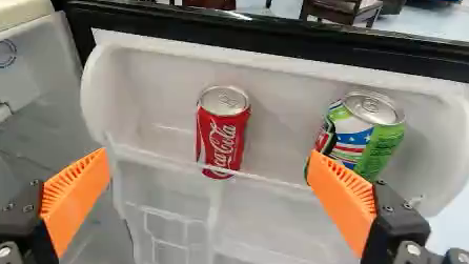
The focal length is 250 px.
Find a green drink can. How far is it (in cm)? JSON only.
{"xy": [362, 130], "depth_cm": 21.9}
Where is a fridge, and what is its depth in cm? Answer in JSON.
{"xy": [109, 74], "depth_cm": 29.2}
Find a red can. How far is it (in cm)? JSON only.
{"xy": [224, 107], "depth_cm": 25.3}
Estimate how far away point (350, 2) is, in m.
1.580
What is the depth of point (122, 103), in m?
0.325
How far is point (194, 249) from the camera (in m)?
0.440
